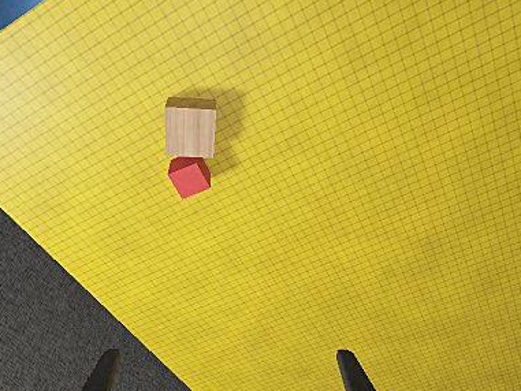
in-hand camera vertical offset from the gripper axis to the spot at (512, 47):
up by 3.6 cm
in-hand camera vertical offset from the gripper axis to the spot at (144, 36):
up by 4.7 cm
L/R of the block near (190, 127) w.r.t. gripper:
left
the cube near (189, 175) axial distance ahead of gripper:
30.1 cm
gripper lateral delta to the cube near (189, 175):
left by 4.2 cm
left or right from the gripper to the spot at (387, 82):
right
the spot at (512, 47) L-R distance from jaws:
right by 29.4 cm
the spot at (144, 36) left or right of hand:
left
